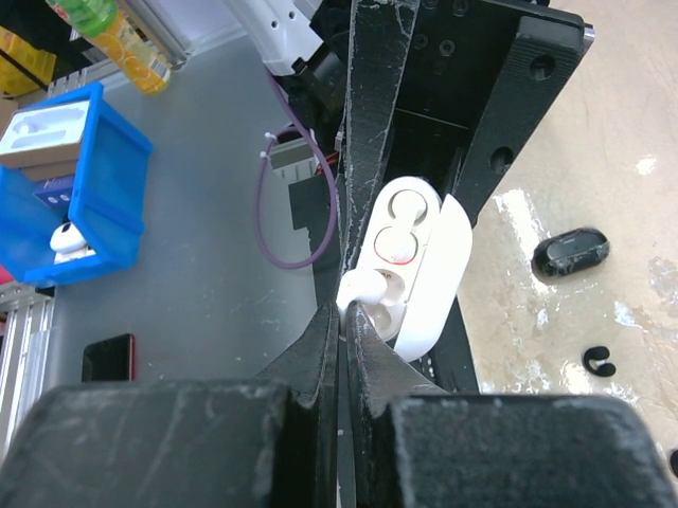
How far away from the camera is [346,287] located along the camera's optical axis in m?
0.144

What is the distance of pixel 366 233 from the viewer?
6.30 inches

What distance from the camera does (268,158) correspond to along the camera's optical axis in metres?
0.556

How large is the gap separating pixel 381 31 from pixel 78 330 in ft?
1.957

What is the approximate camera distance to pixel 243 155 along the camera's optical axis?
0.577m

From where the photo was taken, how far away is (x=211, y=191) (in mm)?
573

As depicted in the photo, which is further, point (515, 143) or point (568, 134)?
point (568, 134)

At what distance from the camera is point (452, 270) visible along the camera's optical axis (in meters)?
0.139

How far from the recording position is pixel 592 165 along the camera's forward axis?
431mm

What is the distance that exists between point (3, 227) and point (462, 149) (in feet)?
2.005

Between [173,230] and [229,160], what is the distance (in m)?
0.124

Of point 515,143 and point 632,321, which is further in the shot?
point 632,321

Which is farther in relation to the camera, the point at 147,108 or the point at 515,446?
the point at 147,108

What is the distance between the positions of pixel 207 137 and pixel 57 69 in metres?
2.391

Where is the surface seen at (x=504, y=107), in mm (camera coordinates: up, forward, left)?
(52, 141, -53)

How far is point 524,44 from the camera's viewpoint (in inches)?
5.02

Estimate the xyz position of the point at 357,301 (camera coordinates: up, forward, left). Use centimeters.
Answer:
(-1.4, 14.1, -0.3)

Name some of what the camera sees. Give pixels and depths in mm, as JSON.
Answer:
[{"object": "case", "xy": [429, 265], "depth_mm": 141}, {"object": "white earbud", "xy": [366, 288], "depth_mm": 144}]
